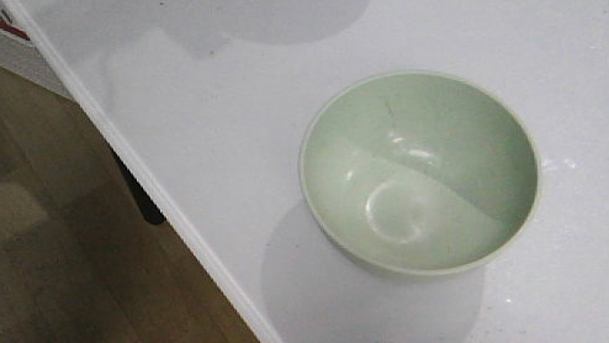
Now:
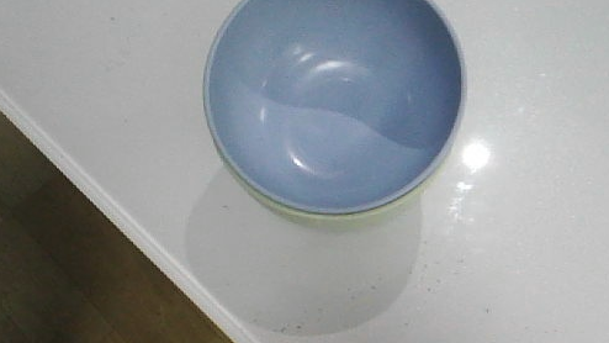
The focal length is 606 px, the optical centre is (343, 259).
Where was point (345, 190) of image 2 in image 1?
[417, 247]
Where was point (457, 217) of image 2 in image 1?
[522, 289]
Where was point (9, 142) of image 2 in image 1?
[68, 145]
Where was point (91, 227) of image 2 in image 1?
[133, 237]
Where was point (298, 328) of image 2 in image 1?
out of view
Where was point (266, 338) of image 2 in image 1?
out of view
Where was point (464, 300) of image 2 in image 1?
out of view
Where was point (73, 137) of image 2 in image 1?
[161, 160]
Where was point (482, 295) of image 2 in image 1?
out of view
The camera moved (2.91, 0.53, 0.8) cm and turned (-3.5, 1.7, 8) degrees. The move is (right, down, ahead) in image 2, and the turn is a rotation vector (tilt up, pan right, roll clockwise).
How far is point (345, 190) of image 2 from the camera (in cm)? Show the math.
Match in image 1: (417, 247)
Lens distortion: small
Without the rotation = (417, 247) rotated by (3.5, -1.7, -8) degrees = (394, 201)
Parallax in x = 394 - 345 = 49 px
Pixels from centre = 394 - 343 = 51 px
Depth = (focal length × move right - pixels from centre × move ahead) / parallax = (606 × 2.91 - 51 × 0.8) / 49 = (1763.46 - 40.8) / 49 = 1722.66 / 49 = 35.2 cm
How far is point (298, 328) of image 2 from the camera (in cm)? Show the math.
Match in image 1: out of view, so can't triangulate
Estimated depth ≈ 34.4 cm
